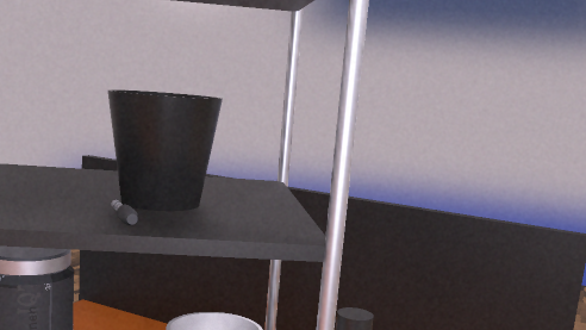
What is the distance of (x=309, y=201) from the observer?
1.113 m

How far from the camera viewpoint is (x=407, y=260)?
1.047 meters

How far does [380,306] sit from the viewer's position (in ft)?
3.517

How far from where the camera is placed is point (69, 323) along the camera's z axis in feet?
1.694

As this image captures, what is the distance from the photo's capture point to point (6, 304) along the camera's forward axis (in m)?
0.479

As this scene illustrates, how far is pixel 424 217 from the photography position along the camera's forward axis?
40.59 inches
